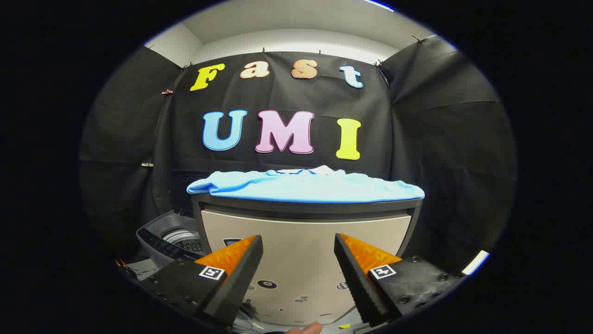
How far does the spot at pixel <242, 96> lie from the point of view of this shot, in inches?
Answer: 34.0
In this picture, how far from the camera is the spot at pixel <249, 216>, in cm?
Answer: 21.2
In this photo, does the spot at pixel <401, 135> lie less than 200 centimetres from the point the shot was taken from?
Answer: yes
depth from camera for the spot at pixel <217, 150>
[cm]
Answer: 86.9
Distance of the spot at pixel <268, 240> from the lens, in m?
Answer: 0.211
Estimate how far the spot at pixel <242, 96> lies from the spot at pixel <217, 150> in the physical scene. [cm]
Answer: 45.4
